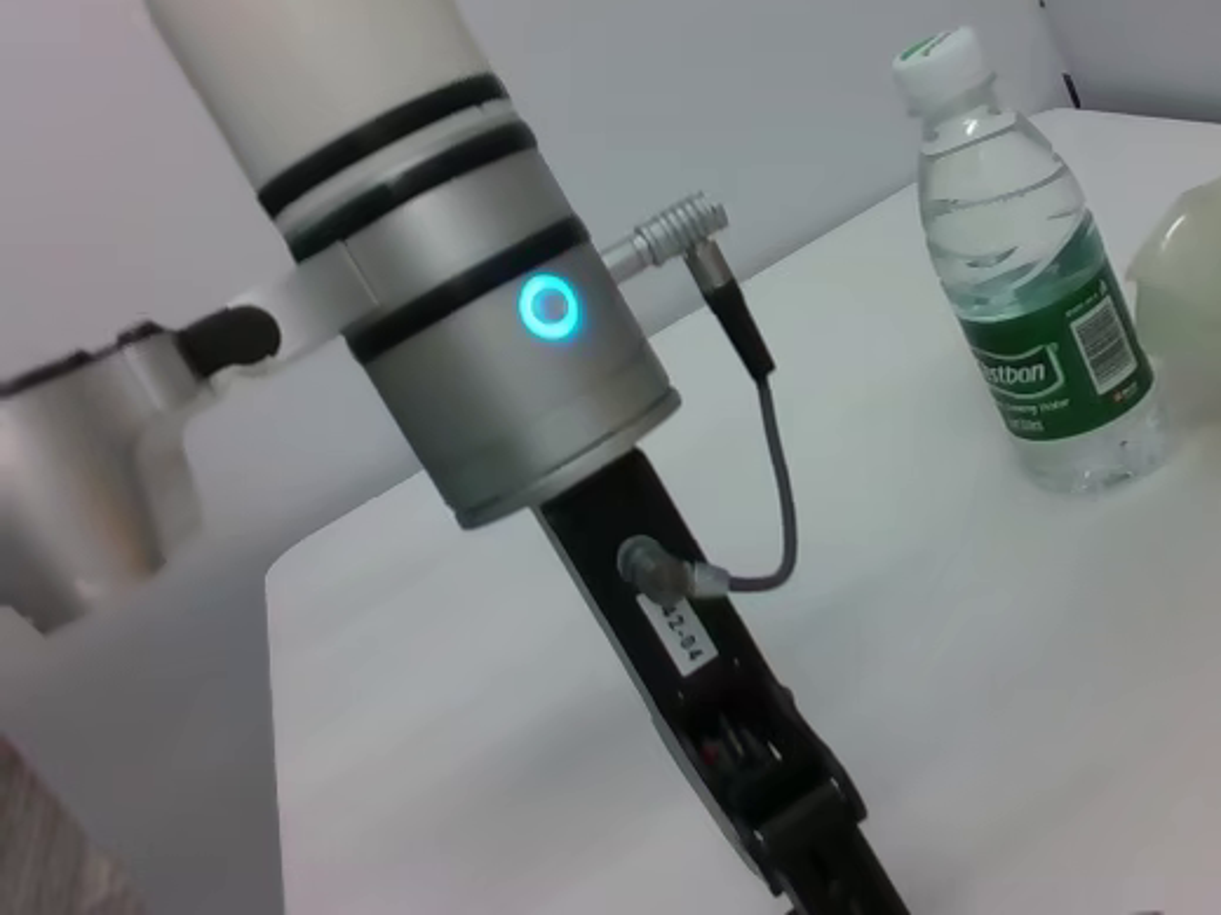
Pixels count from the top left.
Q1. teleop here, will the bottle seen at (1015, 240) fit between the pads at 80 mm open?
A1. Yep.

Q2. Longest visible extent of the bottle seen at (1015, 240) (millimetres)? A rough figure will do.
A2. 180 mm.

